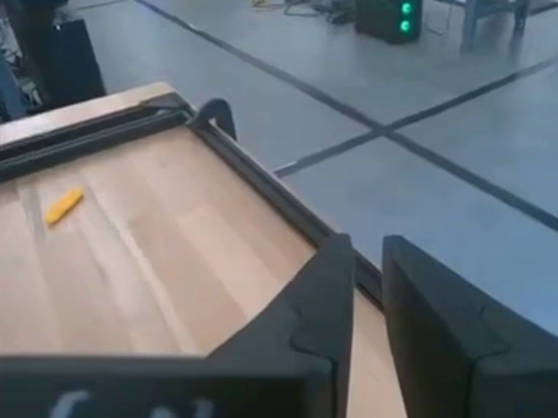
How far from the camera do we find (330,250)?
98 millimetres

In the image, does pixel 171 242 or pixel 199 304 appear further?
pixel 171 242

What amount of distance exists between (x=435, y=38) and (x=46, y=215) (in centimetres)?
339.3

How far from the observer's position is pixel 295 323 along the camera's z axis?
0.224ft

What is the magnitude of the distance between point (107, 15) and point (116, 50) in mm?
1076

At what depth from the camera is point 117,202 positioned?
0.62m

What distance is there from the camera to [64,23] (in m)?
2.32

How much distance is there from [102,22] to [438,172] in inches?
137.04

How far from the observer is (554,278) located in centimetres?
153.6

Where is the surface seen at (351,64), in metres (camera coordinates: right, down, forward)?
(0.474, -0.932, 3.145)

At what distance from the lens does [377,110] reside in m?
2.60

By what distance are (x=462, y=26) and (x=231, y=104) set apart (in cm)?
173.5

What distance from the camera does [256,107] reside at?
2.74 meters

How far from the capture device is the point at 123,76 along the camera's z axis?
3231 millimetres

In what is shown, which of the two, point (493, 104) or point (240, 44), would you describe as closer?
point (493, 104)

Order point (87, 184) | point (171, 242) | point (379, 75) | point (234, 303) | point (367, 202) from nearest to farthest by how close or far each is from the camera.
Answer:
1. point (234, 303)
2. point (171, 242)
3. point (87, 184)
4. point (367, 202)
5. point (379, 75)

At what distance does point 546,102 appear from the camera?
2538mm

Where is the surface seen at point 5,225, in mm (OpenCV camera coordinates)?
(-316, 19, 602)

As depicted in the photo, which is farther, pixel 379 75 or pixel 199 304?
pixel 379 75

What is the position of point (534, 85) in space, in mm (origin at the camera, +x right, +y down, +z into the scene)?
(1464, -705, 2707)

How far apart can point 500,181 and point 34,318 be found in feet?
6.26

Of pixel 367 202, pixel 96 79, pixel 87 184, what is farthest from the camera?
pixel 96 79

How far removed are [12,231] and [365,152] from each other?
1.83m
